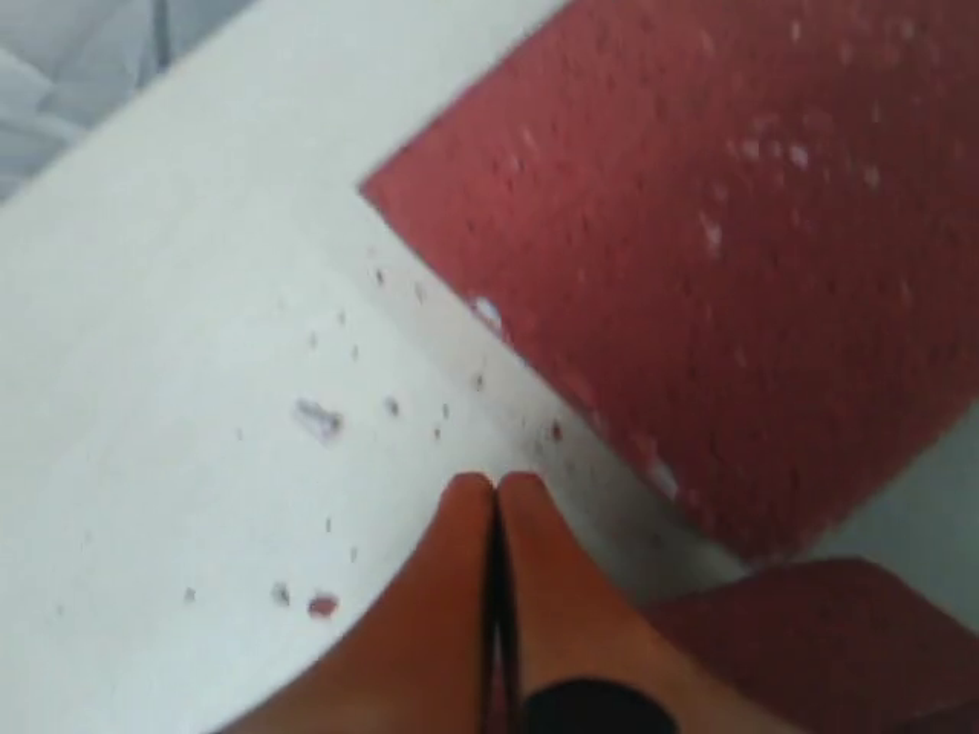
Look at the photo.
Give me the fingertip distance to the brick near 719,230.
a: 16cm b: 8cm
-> b
